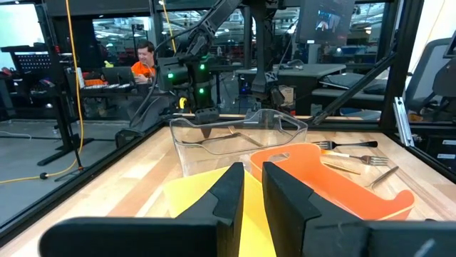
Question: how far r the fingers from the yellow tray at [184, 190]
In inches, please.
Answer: Looks like 10.6 inches.

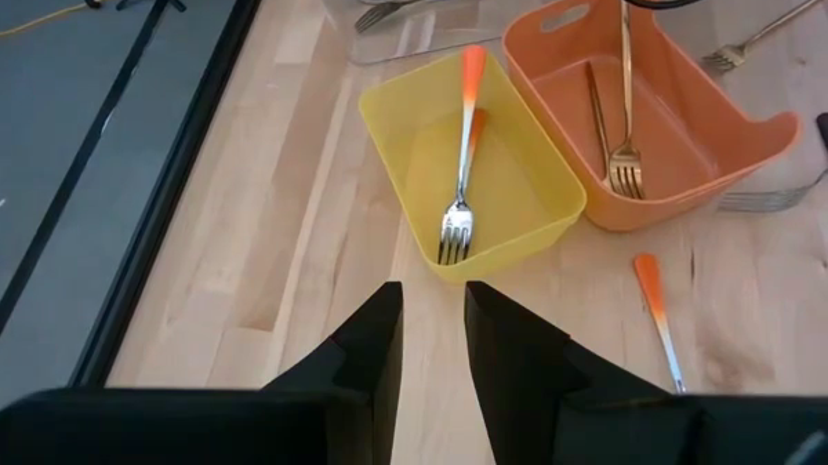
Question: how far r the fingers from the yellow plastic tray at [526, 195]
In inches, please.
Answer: Looks like 12.3 inches.

